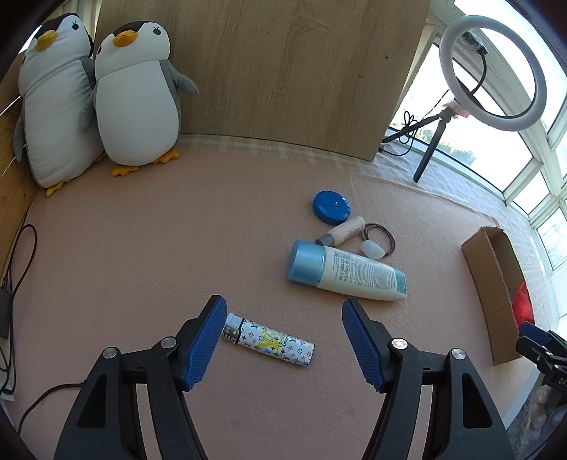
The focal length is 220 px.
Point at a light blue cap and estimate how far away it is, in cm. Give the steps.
Pixel: (306, 261)
Edges: (301, 282), (311, 243)
Apparent span = √((311 − 301)² + (282 − 243)²) = 40 px
True span ≈ 4.0 cm
Distance from the camera = focal length × true span ÷ apparent span = 220 × 4.0 ÷ 40 = 22.0 cm
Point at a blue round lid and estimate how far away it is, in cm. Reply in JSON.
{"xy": [331, 206], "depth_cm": 27.0}
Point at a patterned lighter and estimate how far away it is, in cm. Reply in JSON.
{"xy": [245, 333], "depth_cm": 17.1}
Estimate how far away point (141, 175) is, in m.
0.246
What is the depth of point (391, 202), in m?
0.330
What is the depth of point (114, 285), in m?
0.168
